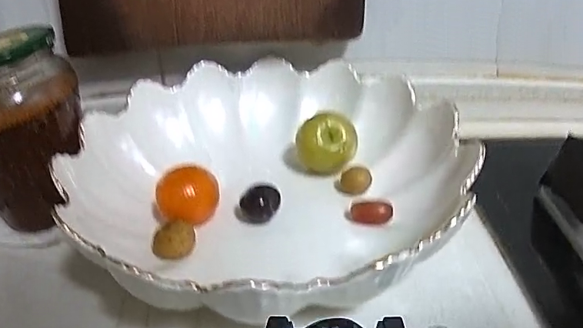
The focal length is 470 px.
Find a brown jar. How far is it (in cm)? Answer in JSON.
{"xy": [21, 134], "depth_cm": 26.8}
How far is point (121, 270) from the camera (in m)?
0.20
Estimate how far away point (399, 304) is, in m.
0.28
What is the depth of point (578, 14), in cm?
43.3
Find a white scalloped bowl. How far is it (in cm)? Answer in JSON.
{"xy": [417, 142], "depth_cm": 36.2}
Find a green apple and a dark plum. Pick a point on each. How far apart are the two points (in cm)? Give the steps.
Green apple: at (326, 143), depth ≈ 34.9 cm
Dark plum: at (259, 203), depth ≈ 31.3 cm
Offset in the image plane ≈ 6.3 cm
Depth offset = 34.9 − 31.3 = 3.6 cm
Total distance = √(offset in the image plane² + depth offset²) = √(6.3² + 3.6²) = 7.3 cm
